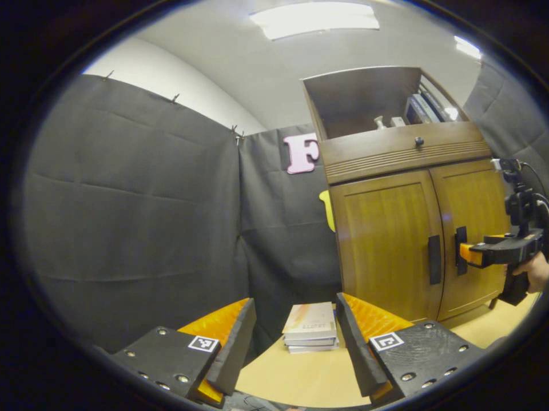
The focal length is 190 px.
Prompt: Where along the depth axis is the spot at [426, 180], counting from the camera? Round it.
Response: The camera sees the spot at [426, 180] at a depth of 34 centimeters.

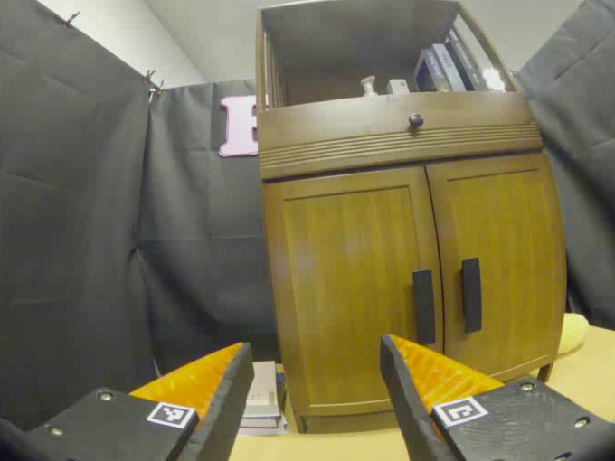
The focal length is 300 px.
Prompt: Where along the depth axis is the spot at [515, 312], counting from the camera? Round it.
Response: The camera sees the spot at [515, 312] at a depth of 40 centimeters.

